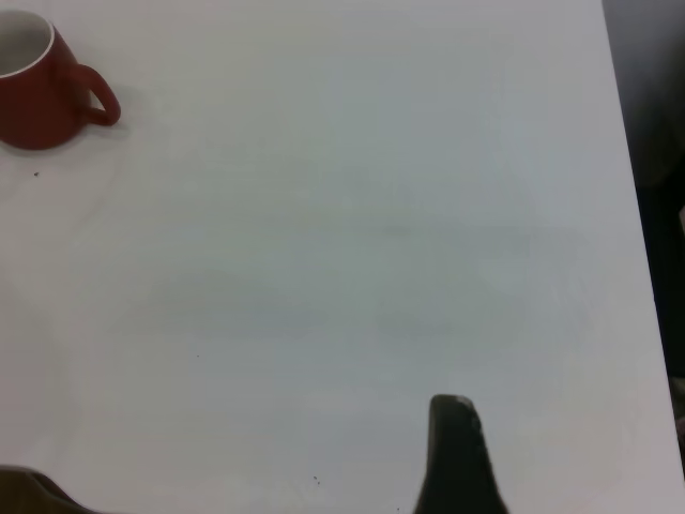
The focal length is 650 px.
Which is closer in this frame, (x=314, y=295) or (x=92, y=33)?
(x=314, y=295)

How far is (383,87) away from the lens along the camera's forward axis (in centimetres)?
62.4

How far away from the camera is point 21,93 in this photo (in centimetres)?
50.8

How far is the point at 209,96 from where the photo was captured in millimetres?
615

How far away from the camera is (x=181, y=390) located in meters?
0.477

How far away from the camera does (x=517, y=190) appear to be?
22.32 inches

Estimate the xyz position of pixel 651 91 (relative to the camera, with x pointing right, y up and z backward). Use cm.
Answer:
(51.1, 27.8, -106.8)

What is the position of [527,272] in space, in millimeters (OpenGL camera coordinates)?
(154, -8, -527)

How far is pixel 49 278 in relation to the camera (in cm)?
52.0

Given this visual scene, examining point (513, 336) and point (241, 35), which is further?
point (241, 35)

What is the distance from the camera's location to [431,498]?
0.090 m

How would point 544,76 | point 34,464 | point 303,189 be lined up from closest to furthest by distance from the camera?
point 34,464, point 303,189, point 544,76

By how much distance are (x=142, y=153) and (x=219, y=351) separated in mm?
205

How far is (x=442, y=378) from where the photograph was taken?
0.483 meters

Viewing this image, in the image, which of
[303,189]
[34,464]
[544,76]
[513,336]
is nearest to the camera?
[34,464]

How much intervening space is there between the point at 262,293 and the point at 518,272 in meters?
0.206

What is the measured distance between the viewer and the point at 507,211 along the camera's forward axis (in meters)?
0.556

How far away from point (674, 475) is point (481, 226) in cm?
23.1

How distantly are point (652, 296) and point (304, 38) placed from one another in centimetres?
40.1

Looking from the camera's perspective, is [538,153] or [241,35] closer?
[538,153]

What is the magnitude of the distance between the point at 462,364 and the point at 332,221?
16.1cm

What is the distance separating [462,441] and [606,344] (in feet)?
1.431

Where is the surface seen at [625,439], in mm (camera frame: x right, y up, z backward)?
(204, -125, -464)
